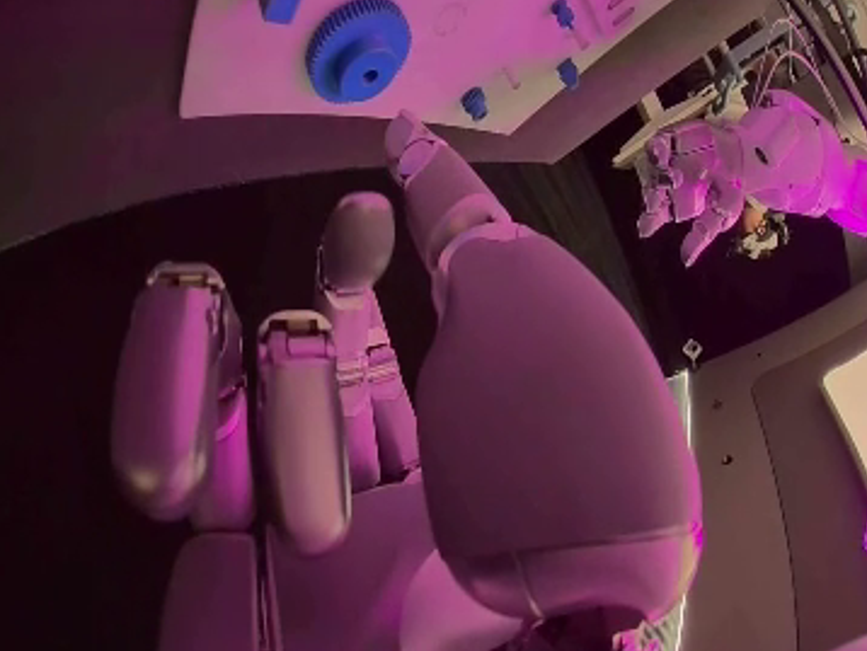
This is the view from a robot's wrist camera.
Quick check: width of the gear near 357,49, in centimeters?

6 centimeters

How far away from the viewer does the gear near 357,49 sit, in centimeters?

14 centimeters

